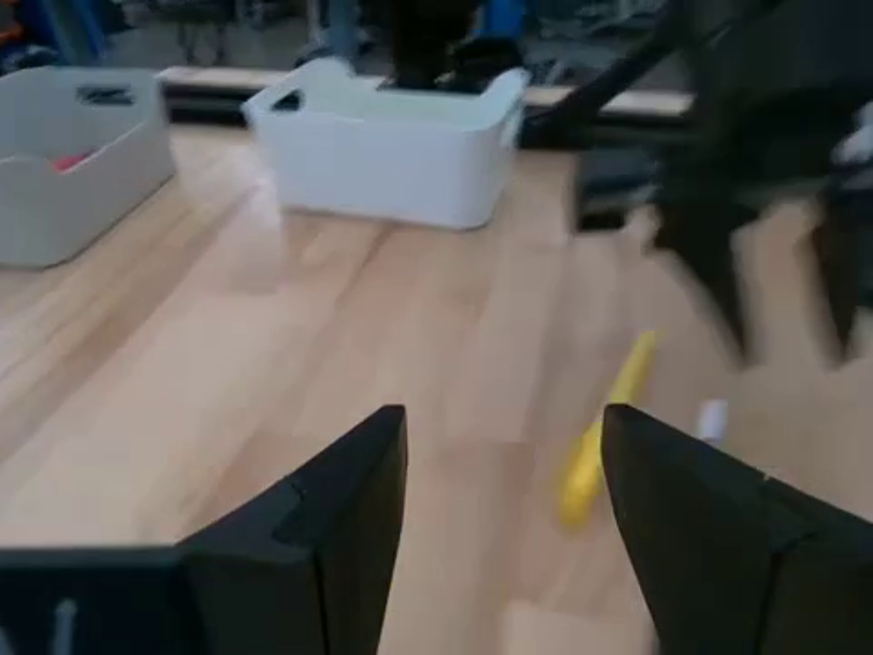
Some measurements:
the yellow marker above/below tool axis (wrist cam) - 95 mm down
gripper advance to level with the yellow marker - 132 mm
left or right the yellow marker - Right
